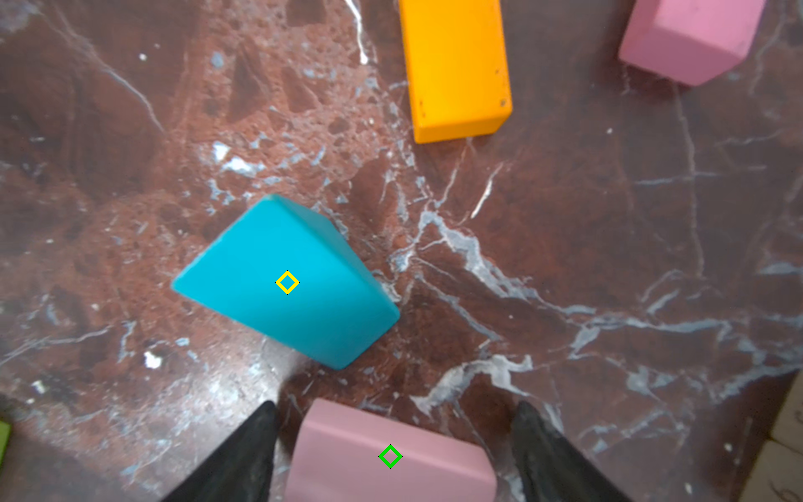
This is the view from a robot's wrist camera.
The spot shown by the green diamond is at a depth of 0.09 meters.
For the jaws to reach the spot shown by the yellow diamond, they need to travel 0.03 meters to the left, 0.05 meters up and 0.00 meters back.
